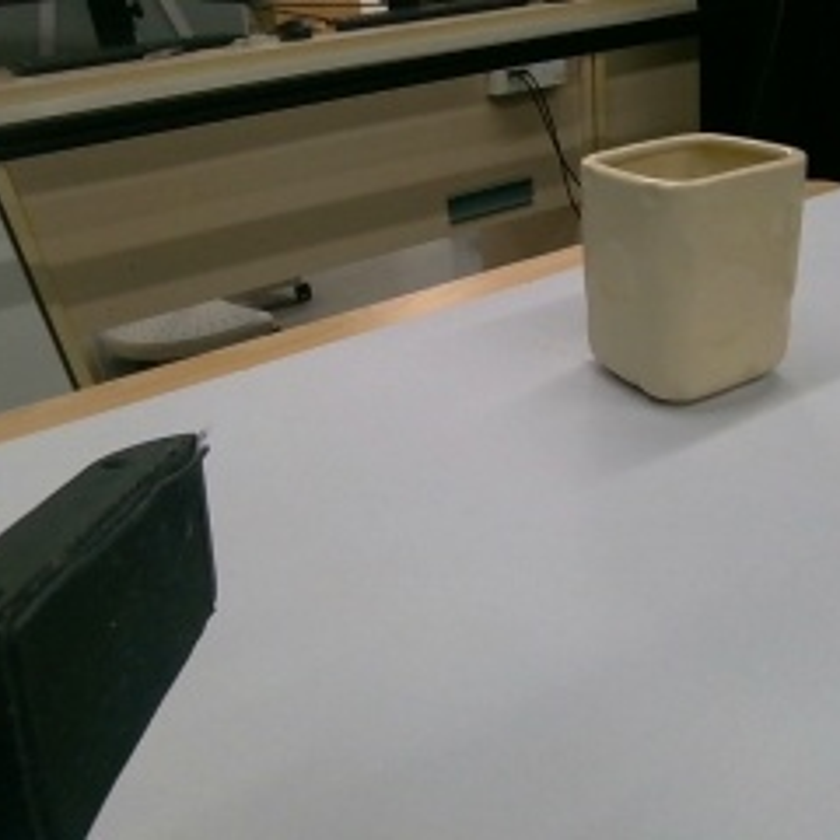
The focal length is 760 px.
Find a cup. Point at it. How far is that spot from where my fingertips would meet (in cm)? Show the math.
Where the fingertips would meet: pixel (535, 469), depth ≈ 11.4 cm
Cup: pixel (691, 264), depth ≈ 32.3 cm
Ahead = object depth - fingertip depth = 32.3 - 11.4 = 20.9 cm
Right of the fingertips ≈ 8.4 cm
Down from the fingertips ≈ -7.4 cm
Distance = √(ahead² + right² + down²) = √(20.9² + 8.4² + (-7.4)²) = 23.7 cm
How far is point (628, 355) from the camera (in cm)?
36.8
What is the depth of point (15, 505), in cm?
35.4
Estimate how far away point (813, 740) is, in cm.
20.6
